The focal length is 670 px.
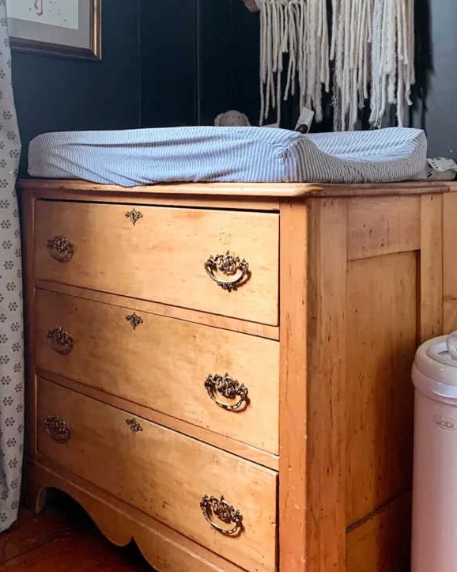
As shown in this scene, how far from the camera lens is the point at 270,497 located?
3.79 ft

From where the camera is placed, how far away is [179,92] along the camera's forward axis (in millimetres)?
2048

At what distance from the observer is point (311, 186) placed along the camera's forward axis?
40.1 inches

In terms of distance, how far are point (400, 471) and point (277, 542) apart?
1.03 ft

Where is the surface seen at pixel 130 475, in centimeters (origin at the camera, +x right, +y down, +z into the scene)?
(-21, 40, 147)

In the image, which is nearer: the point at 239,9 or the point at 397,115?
the point at 397,115

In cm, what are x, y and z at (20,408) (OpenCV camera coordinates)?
(-51, 30, 172)

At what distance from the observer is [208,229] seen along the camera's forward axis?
1218 millimetres

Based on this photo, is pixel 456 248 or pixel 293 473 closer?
pixel 293 473

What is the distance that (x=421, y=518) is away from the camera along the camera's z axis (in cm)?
117

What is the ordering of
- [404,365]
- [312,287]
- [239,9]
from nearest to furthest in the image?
1. [312,287]
2. [404,365]
3. [239,9]

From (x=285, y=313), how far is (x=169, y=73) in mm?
1197

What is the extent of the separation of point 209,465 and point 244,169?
1.81 feet

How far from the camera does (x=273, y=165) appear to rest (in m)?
1.06

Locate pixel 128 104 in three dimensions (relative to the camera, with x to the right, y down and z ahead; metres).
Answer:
(-0.30, -0.54, 2.01)

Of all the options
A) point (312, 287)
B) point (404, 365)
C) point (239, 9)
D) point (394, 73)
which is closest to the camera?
point (312, 287)

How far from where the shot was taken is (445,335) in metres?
1.27

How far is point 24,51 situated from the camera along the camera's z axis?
5.75 ft

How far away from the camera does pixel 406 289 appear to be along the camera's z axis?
1.28 meters

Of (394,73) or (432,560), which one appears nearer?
(432,560)

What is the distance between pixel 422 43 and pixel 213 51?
0.72m

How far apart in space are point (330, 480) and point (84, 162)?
0.83 meters

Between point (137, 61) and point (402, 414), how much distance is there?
4.31 feet
